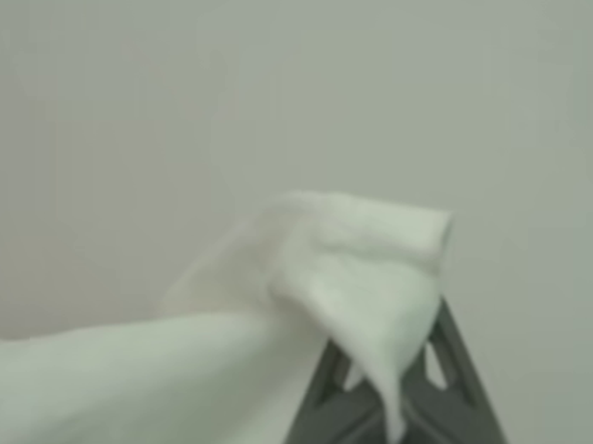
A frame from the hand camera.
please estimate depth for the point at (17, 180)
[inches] 12.9 in
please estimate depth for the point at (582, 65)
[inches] 10.5 in
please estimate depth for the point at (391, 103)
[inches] 11.3 in
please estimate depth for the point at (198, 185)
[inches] 12.2 in
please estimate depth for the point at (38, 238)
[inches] 13.0 in
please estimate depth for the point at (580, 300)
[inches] 11.4 in
